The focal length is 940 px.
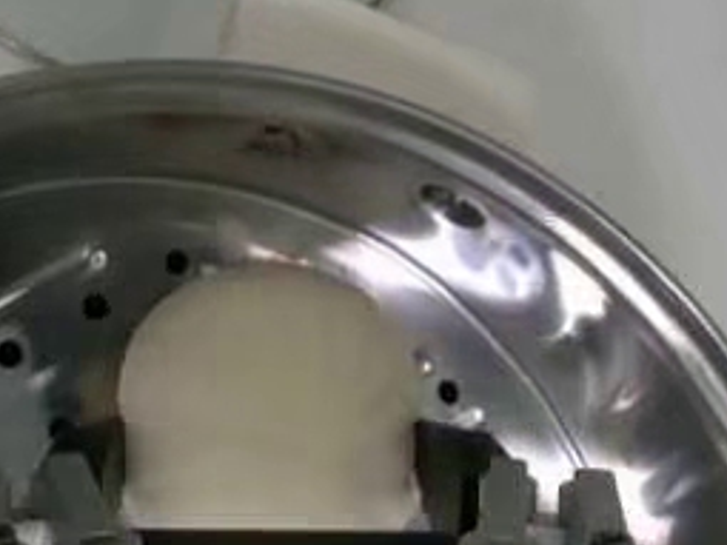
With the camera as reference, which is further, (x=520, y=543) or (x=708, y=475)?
(x=708, y=475)

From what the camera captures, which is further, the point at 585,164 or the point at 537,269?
the point at 585,164

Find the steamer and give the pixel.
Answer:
[677,435]

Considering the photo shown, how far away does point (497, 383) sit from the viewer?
26.9 centimetres

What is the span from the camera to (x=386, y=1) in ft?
1.462

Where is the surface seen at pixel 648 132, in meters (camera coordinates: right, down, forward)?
(0.143, -0.073, 0.502)

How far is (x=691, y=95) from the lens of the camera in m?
0.517

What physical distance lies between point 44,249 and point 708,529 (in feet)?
0.612

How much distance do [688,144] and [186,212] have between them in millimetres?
343

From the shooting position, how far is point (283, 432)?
223 mm

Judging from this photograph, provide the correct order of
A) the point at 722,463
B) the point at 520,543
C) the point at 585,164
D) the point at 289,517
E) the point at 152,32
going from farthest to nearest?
the point at 585,164 → the point at 152,32 → the point at 722,463 → the point at 289,517 → the point at 520,543

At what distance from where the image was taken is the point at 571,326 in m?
0.259

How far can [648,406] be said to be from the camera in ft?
0.851

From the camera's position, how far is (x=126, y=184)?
0.242 meters

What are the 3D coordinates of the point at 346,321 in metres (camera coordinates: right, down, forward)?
(-0.005, 0.012, 0.235)

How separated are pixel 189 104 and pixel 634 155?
32.1 centimetres

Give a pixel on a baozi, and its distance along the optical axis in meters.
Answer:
[263,400], 0.225 meters

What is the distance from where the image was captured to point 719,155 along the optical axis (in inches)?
20.44

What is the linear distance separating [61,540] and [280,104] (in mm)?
126
